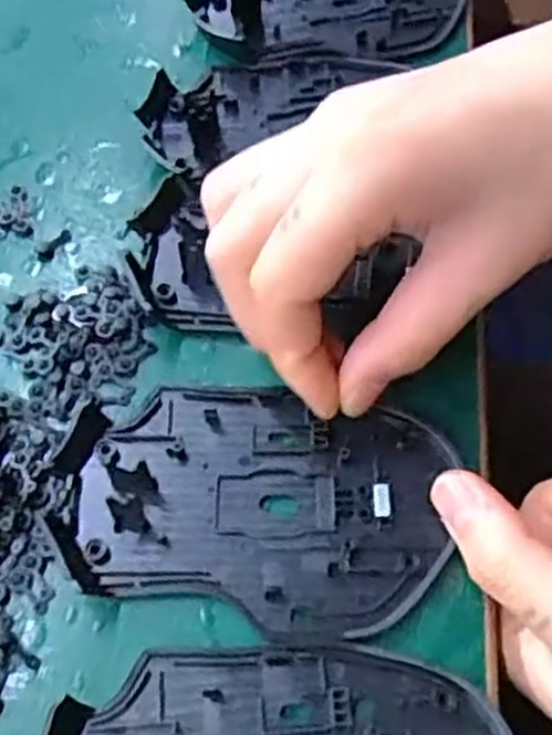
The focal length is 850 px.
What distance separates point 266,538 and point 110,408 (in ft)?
0.211

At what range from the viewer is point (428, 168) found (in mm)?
203

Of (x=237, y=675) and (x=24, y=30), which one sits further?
(x=24, y=30)

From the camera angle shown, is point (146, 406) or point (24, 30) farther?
point (24, 30)

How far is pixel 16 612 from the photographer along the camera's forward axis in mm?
233

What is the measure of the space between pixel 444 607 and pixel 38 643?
111 mm

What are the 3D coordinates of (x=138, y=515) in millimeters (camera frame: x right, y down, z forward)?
(-40, 43, 246)

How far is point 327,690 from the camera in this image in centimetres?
22.0

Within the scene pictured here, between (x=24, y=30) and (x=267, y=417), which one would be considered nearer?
(x=267, y=417)

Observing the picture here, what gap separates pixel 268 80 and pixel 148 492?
0.178 m

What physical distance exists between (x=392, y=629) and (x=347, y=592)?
0.015m

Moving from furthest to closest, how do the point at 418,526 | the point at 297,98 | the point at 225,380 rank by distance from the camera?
the point at 297,98
the point at 225,380
the point at 418,526

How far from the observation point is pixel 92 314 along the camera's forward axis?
0.280 metres

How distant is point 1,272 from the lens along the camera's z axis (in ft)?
0.959

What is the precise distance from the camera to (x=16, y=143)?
0.326 metres

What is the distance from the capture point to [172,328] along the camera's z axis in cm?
27.8

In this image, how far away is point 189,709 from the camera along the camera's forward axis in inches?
8.62

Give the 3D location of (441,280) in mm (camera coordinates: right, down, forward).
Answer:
(44, -23, 223)

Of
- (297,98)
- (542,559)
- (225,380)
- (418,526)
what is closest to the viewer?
(542,559)

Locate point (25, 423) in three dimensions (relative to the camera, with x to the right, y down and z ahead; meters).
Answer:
(-0.076, 0.017, 0.260)

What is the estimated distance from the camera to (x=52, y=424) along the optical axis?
0.261 metres

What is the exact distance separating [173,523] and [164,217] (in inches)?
4.33

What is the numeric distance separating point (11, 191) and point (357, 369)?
6.06 inches
